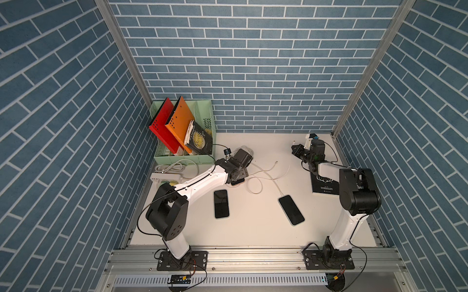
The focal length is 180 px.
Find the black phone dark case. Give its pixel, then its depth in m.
(287, 205), 0.907 m
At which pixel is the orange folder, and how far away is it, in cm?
(179, 123), 95.4 cm
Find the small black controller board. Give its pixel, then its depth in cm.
(175, 279), 73.8 cm
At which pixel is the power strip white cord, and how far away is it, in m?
(172, 167), 1.009 m
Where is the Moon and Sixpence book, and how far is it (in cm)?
(198, 141), 99.6 cm
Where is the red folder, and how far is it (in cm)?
(158, 125), 87.6 cm
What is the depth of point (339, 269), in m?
0.73
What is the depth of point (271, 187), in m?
0.98
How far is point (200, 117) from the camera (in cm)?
111.2
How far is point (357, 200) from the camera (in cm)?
52.3
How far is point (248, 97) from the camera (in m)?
1.05
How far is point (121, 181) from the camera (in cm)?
82.5
